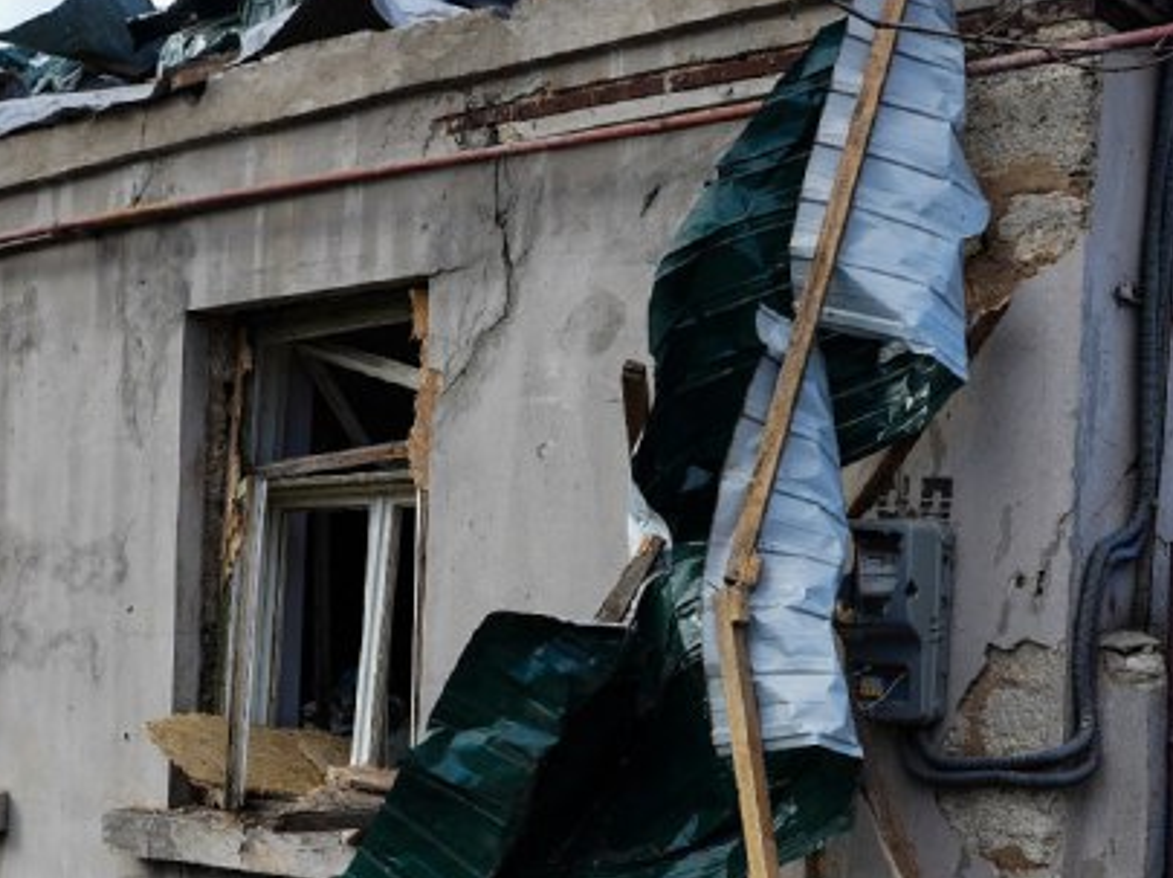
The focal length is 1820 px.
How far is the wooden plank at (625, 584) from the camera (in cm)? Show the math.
Edge pixels: (658, 536), (606, 623)
Physical size ≈ 25.6 cm
Apparent size = √((658 - 606)² + (623 - 536)²) = 101 px
Distance from the camera = focal length × physical size / apparent size = 1820 × 25.6 / 101 = 461.3 cm
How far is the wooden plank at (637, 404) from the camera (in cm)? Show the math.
Edge pixels: (634, 359), (634, 450)
Physical size ≈ 22.4 cm
Apparent size = 450 - 359 = 91 px
Distance from the camera = focal length × physical size / apparent size = 1820 × 22.4 / 91 = 448.0 cm
